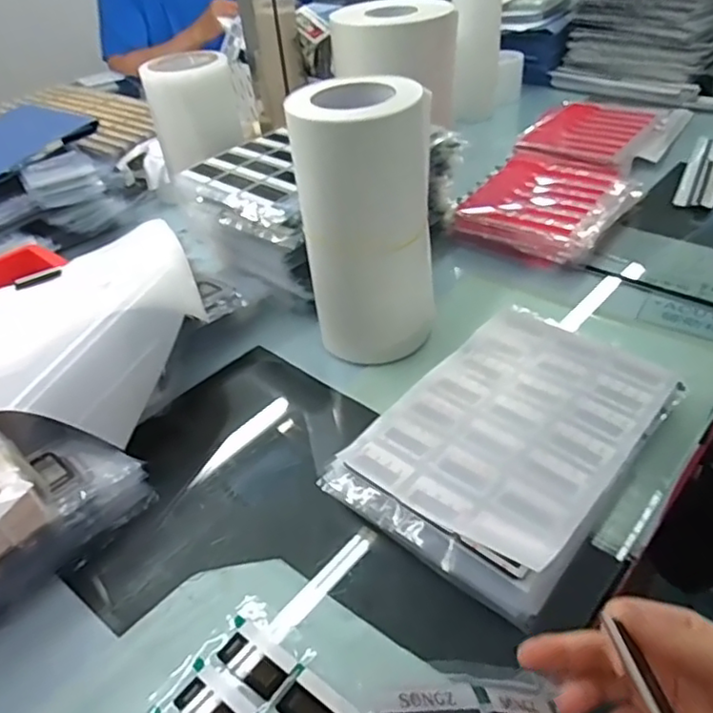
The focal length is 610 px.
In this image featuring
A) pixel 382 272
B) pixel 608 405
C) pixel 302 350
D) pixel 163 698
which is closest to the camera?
pixel 163 698

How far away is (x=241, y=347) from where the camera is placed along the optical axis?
75.2 cm

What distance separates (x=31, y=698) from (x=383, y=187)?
1.688ft

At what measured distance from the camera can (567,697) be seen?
1.008 feet

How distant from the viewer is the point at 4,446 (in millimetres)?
521

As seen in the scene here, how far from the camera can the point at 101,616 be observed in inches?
19.52

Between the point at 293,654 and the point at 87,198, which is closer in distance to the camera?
the point at 293,654

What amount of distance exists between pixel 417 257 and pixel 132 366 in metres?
0.31

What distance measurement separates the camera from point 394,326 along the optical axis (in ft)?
2.21

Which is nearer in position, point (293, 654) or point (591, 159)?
point (293, 654)

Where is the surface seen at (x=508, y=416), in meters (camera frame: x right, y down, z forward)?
(0.142, 0.055, 0.571)

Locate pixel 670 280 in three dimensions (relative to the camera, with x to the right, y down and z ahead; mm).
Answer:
(405, -98, 790)

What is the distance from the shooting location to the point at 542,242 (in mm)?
796

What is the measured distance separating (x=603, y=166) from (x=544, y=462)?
2.086ft

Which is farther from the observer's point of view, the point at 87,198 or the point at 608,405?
the point at 87,198

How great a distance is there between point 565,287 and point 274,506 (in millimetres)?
493

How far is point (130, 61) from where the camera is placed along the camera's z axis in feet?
5.69

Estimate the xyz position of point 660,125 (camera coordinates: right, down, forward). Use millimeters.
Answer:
(548, -418, 1108)

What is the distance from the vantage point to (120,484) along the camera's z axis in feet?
1.78

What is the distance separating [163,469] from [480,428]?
35.7cm

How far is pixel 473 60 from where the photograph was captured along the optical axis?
3.920 feet

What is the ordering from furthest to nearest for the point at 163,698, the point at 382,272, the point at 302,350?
the point at 302,350, the point at 382,272, the point at 163,698

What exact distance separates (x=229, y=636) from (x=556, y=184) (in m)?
0.74
